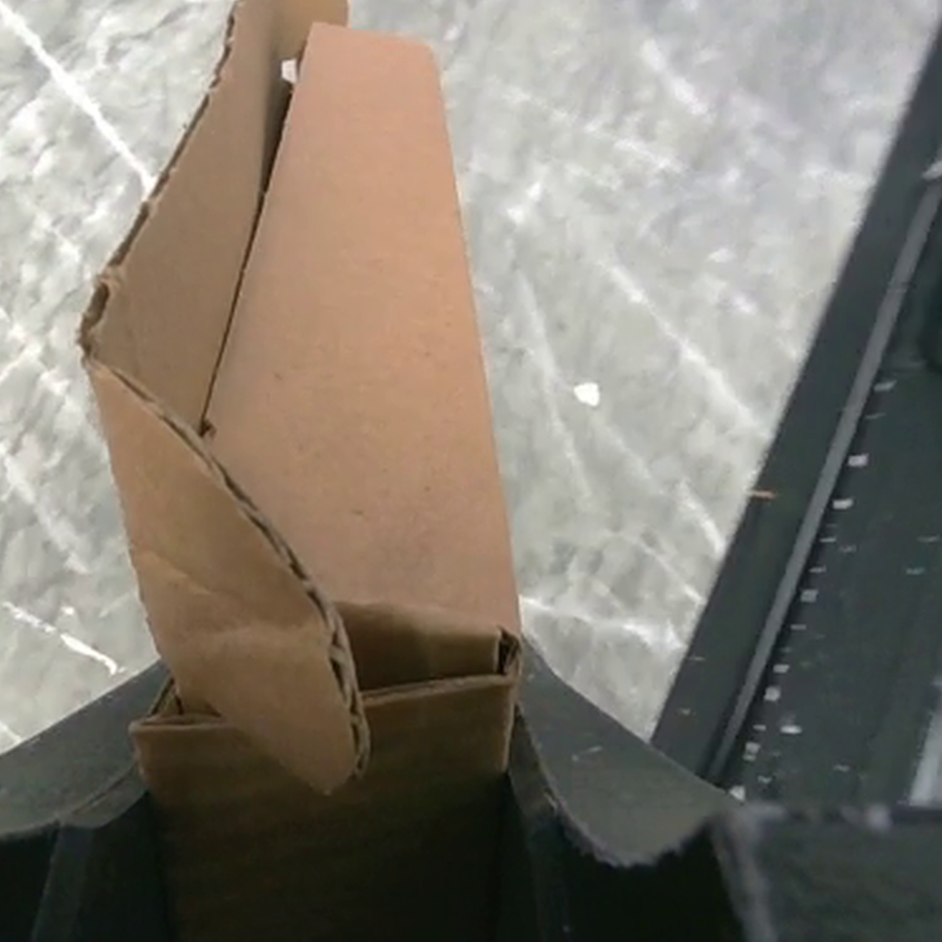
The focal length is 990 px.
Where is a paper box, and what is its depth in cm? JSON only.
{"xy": [280, 343], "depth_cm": 10.8}
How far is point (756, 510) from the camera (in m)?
0.38
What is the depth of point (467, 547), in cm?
8.8
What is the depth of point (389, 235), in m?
0.13
